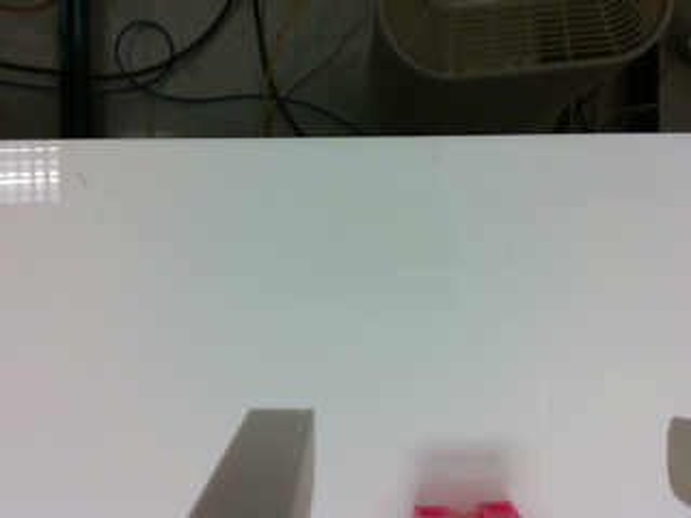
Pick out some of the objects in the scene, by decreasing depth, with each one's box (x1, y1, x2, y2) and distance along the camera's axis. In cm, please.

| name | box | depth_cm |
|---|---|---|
| black cable | [553, 104, 572, 134] | 134.9 |
| black cable | [0, 0, 233, 80] | 133.4 |

